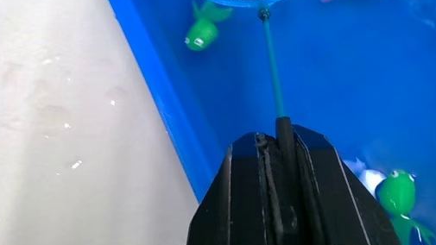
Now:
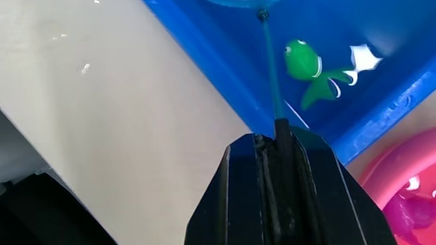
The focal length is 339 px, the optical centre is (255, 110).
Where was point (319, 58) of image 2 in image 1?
hidden
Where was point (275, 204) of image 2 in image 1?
on the gripper
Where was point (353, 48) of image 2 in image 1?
hidden
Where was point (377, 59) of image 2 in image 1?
hidden
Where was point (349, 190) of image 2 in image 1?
on the gripper
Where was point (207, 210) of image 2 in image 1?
on the gripper
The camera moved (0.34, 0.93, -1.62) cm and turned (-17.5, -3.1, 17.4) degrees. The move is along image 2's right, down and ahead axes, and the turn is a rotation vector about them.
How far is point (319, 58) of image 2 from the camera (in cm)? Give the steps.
Match in image 1: hidden, so can't triangulate
Estimated depth ≈ 19.1 cm
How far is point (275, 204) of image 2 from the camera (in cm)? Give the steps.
Match in image 1: it moves with the camera, so can't triangulate
Estimated depth ≈ 6.6 cm
